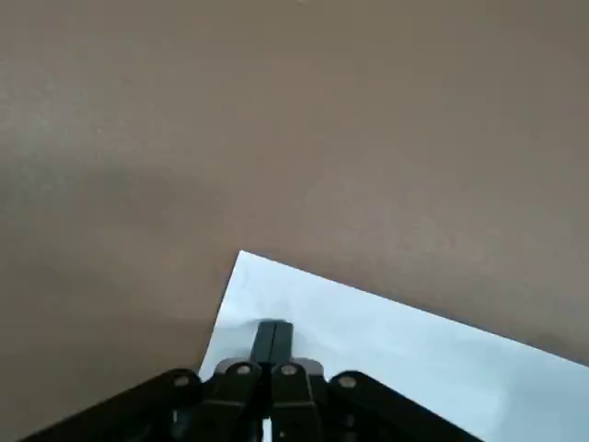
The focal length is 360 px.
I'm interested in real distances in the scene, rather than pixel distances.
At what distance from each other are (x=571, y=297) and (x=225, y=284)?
170mm

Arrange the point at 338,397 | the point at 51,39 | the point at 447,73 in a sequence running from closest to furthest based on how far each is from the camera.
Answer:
the point at 338,397
the point at 51,39
the point at 447,73

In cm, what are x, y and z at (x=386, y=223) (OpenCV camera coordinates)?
(4.1, -0.1, 16.3)

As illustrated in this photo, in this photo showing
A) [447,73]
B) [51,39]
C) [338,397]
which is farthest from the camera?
[447,73]

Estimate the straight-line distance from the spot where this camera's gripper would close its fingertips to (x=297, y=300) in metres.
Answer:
0.020

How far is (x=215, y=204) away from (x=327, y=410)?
92mm

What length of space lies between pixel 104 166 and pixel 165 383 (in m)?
0.093

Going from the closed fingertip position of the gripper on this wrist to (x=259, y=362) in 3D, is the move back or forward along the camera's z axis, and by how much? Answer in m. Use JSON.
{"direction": "back", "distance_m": 0.038}

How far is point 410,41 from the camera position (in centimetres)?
16.3

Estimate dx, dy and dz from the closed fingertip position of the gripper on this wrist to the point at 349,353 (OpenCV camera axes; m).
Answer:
(0.032, 0.006, 0.003)

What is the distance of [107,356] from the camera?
148 mm

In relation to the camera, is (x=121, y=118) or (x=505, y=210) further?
(x=505, y=210)

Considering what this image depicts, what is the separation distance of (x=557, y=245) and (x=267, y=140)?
150mm

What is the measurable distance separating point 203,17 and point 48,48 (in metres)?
0.064

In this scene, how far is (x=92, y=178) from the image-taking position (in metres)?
0.146

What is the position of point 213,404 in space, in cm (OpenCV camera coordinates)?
(-2.0, 4.3, 8.5)

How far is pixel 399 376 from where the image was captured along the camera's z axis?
0.532 feet

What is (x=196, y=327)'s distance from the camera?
6.01 inches

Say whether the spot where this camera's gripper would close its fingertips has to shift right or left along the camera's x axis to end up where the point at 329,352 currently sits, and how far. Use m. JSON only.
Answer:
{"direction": "right", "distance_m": 0.023}

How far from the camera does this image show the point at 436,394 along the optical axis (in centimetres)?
16.5

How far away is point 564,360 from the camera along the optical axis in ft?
0.569

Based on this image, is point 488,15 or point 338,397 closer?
point 338,397

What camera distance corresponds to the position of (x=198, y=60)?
0.496 feet

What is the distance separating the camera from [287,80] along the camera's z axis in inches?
6.16

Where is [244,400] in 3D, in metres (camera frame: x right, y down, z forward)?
(-0.014, 0.046, 0.095)

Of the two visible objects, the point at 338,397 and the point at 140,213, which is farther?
the point at 140,213

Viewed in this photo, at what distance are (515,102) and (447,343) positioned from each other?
12.0 cm
